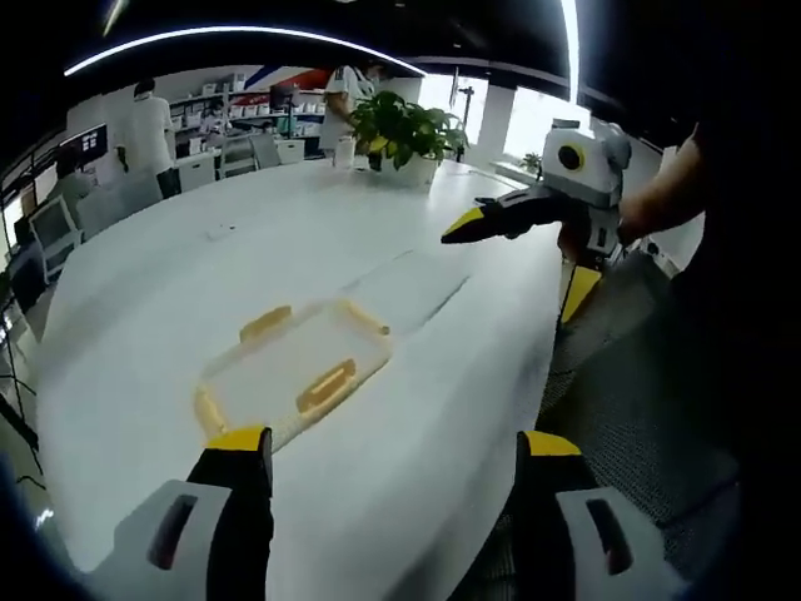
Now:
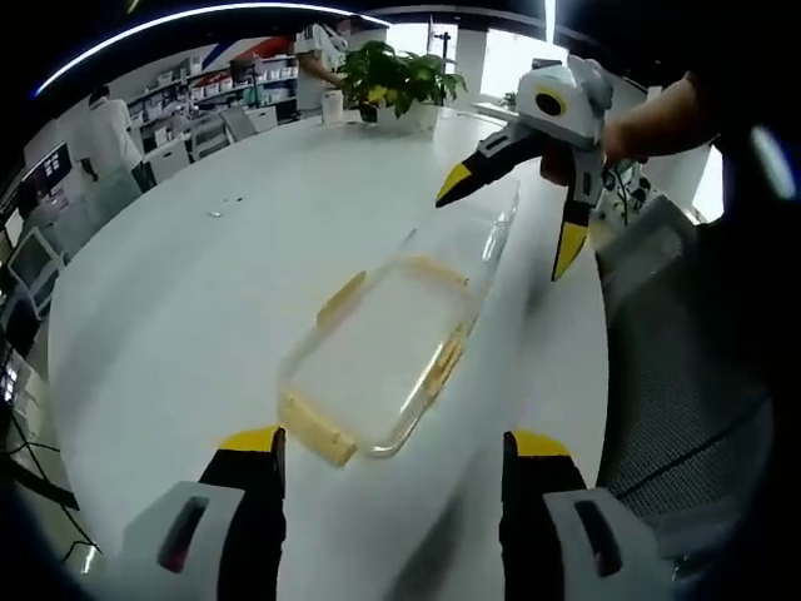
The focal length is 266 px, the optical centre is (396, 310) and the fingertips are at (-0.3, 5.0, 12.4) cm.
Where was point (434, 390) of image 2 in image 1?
[312, 414]
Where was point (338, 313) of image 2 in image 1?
[262, 337]
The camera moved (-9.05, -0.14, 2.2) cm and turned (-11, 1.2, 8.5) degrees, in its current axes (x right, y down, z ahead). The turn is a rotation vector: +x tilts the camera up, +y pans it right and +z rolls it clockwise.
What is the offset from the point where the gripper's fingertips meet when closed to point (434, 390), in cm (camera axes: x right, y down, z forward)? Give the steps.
Match in image 1: (312, 414)
Lens distortion: too large to triangulate
Depth by eye ≈ 18.6 cm
Right of the camera ≈ 2.8 cm
Down from the camera ≈ 5.8 cm
From the fingertips = (right, down, depth) - fingertips = (2.8, 5.8, 18.6) - (-0.3, 5.0, 12.4) = (3.1, 0.8, 6.2) cm
Would closing now pinch that exact spot? no
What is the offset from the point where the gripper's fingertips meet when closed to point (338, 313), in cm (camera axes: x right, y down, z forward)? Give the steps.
Match in image 1: (262, 337)
Lens distortion: too large to triangulate
Depth by eye ≈ 23.5 cm
Right of the camera = (x - centre x) * depth / focal length = (338 - 396) * 23.5 / 266 = -5.1 cm
Down from the camera = (y - centre y) * depth / focal length = (313 - 310) * 23.5 / 266 = 0.3 cm
From the fingertips = (right, down, depth) - fingertips = (-5.1, 0.3, 23.5) - (-0.3, 5.0, 12.4) = (-4.8, -4.7, 11.1) cm
Would closing now pinch that exact spot? no
